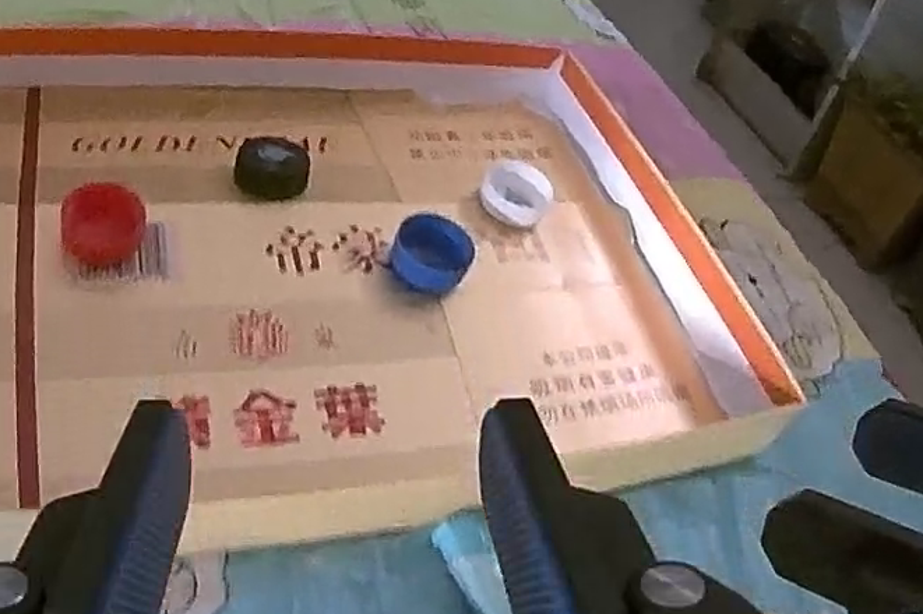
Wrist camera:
**If the black cap at (275, 169) had to go to where the white cap at (517, 193) is, what would the move be in the camera's left/right, up/down and forward/back directions?
A. right by 101 mm, down by 9 mm, forward by 32 mm
B. left by 101 mm, down by 9 mm, forward by 32 mm**
A.

**When the black cap at (275, 169) is moved to the blue cap at (429, 256), does it go right or left in the photo?
A. left
B. right**
B.

**Keeping the shallow orange-rimmed cardboard tray at (656, 190) where it is, which way must the red cap at (101, 221) be moved to reach it, right or left?
A. left
B. right**
B.

**Is the 70 mm opening of the gripper too small for the red cap at (101, 221)?
A. Yes
B. No**
B.

